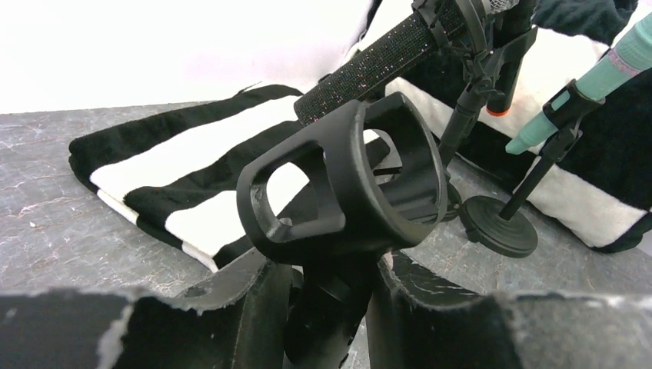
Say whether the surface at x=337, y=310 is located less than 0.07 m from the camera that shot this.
no
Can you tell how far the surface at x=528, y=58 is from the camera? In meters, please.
0.475 m or so.
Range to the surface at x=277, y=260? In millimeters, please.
The surface at x=277, y=260 sits about 99 mm away.
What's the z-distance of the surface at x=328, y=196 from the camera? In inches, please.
About 3.7 in from the camera.
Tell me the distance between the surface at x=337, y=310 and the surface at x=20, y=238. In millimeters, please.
About 323 mm, straight-line.
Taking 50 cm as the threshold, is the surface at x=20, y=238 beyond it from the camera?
no
